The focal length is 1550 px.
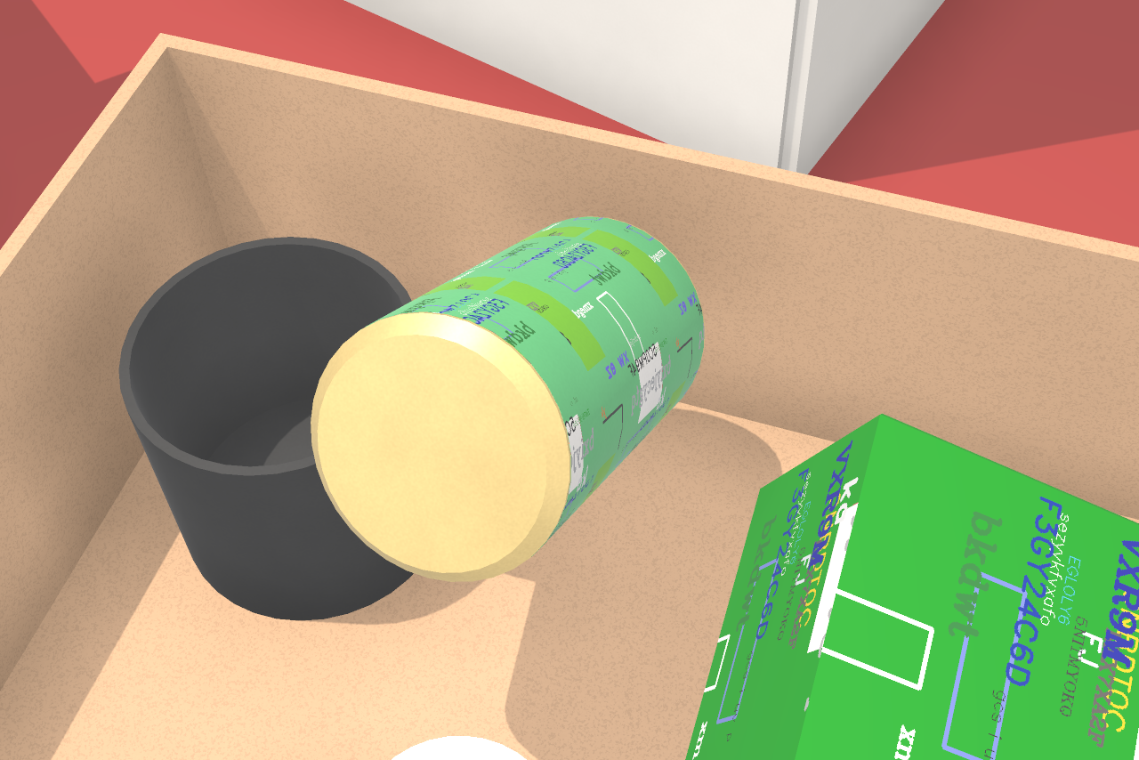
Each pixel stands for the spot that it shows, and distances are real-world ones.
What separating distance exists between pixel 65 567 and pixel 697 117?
283 millimetres

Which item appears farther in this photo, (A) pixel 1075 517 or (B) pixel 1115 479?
(B) pixel 1115 479

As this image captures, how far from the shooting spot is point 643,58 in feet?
1.933

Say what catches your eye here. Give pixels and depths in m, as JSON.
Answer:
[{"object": "can", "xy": [505, 397], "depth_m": 0.344}]

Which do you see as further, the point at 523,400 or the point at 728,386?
the point at 728,386

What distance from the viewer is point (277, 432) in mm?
529

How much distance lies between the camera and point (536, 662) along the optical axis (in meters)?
0.479

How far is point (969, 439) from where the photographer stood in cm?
50.0

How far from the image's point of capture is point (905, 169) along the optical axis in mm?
604

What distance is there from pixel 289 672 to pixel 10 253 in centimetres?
15.2

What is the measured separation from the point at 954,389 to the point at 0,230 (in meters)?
0.364

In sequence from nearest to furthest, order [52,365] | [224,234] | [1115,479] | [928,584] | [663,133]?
[928,584], [52,365], [1115,479], [224,234], [663,133]

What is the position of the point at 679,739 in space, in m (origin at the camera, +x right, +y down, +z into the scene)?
(0.033, 0.108, 0.463)

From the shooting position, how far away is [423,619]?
489mm

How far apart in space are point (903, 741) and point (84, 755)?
26.0 cm

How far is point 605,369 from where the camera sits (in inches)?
14.73

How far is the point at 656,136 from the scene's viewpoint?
617mm

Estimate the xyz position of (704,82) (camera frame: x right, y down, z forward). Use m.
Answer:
(0.050, -0.111, 0.579)
